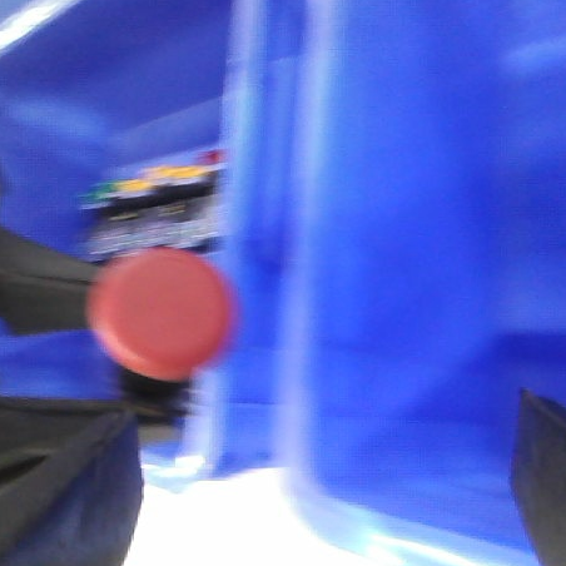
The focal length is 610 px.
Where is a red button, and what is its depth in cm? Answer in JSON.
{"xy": [160, 306], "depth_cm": 16.9}
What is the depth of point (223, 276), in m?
0.179
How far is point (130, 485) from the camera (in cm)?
11.0
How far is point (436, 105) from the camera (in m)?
0.295
